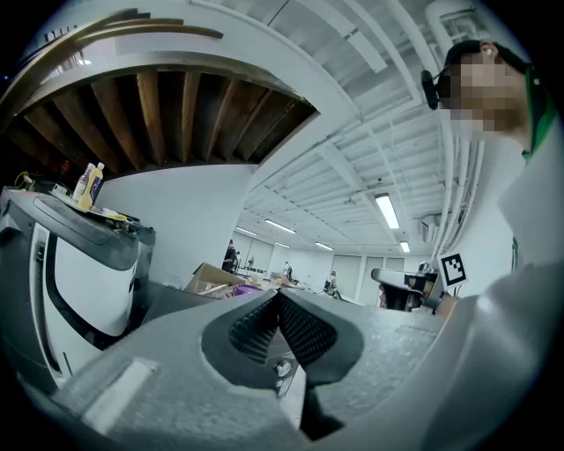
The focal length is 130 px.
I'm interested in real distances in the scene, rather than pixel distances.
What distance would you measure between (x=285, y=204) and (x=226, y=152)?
76.86 inches

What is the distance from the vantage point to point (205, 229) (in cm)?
153.5

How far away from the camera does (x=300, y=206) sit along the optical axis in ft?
10.67

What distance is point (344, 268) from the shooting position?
4856mm

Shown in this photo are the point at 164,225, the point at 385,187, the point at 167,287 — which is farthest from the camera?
the point at 385,187

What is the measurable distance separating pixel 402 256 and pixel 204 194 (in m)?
6.36

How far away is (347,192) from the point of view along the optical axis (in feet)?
7.32

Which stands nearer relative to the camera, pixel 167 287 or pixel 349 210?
pixel 167 287

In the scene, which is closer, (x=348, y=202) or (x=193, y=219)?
(x=193, y=219)

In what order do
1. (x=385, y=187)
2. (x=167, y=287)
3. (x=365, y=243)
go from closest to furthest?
(x=167, y=287)
(x=385, y=187)
(x=365, y=243)

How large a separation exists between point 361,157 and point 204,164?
2.06 metres

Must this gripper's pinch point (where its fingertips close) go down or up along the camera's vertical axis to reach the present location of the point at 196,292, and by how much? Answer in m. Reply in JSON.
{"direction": "down", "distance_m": 0.456}

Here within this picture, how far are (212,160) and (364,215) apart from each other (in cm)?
311.6

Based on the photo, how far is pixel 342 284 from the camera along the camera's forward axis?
4.55 m

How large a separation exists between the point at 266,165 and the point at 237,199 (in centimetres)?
63.9

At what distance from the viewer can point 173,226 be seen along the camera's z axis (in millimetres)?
1284

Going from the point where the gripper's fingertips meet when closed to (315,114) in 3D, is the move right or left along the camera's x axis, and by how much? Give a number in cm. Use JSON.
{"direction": "right", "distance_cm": 31.0}

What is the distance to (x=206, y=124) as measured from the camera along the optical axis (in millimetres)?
934

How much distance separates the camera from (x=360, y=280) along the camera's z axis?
424.6 centimetres

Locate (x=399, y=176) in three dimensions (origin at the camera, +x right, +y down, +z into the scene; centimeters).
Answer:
(174.3, -69.0, 150.5)

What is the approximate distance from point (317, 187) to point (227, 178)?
155.2 cm

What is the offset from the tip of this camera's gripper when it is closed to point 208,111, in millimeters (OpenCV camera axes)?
(-588, -960, 695)

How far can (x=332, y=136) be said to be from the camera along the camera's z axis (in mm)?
1101

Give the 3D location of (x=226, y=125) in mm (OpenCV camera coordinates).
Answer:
(-528, -971, 1089)

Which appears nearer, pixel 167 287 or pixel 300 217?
pixel 167 287

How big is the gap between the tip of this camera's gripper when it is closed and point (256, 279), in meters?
5.81

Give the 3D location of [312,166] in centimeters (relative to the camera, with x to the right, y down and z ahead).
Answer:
(49.0, -87.3, 192.3)
